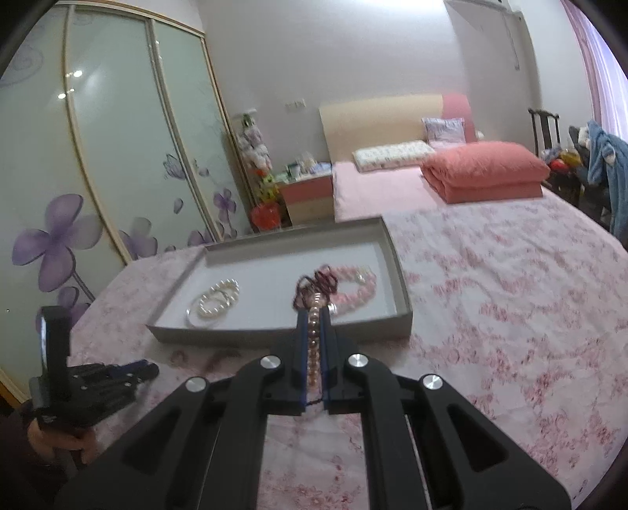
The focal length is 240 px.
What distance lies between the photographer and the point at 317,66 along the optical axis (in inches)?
67.25

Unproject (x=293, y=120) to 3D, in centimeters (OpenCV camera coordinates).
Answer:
(-18.6, -127.5, 200.9)

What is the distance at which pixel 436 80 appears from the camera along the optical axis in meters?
1.615

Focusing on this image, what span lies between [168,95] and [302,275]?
1695 millimetres

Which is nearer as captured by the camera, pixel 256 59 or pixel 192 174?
pixel 192 174

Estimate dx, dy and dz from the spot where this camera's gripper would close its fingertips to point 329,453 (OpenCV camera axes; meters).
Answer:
(0.011, 0.112, 0.007)

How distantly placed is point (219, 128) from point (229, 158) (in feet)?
1.028

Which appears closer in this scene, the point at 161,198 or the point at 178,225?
the point at 161,198

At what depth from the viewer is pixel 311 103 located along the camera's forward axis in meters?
1.915

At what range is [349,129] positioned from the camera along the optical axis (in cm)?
195.4

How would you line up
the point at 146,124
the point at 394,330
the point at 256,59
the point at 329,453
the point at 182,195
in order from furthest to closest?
the point at 256,59 > the point at 182,195 > the point at 146,124 > the point at 394,330 > the point at 329,453

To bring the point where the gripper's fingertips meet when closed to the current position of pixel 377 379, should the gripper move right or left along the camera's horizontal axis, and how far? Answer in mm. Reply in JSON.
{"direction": "right", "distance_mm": 19}

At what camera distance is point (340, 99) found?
186.7cm

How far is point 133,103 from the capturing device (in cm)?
90.1

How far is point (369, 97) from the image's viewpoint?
5.983 feet

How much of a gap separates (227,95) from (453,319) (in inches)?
100.12

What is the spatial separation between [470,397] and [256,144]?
2244 millimetres

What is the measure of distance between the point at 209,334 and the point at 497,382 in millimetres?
287

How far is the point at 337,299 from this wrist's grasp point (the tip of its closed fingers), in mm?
141

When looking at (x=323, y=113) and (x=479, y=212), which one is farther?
(x=323, y=113)

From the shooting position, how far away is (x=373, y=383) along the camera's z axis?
0.213 ft

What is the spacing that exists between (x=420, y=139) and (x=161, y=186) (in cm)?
213.6

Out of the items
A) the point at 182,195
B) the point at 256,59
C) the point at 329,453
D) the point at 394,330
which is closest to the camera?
the point at 329,453

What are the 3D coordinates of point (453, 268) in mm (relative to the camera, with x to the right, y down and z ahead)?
(179, 16, 272)

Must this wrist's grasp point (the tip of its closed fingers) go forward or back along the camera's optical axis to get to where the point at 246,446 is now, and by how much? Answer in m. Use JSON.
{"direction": "back", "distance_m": 0.087}

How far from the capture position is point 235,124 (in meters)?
1.971

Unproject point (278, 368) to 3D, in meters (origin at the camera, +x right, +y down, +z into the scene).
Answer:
(-0.011, 0.037, 0.073)
